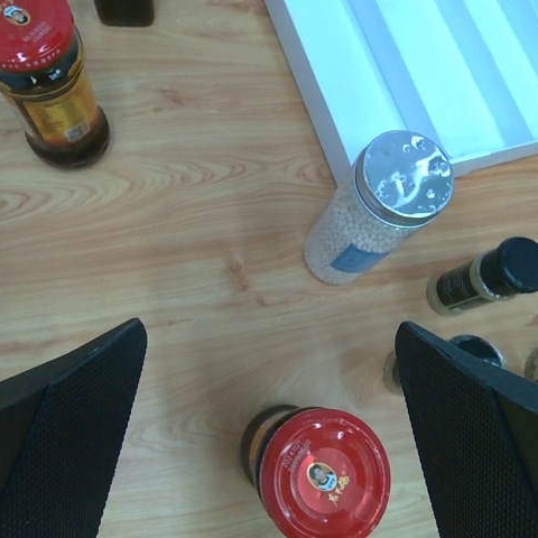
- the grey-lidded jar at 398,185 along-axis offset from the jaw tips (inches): 4.6
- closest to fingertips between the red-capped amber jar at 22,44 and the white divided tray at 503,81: red-capped amber jar
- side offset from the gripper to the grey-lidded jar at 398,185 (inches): right: 2.8
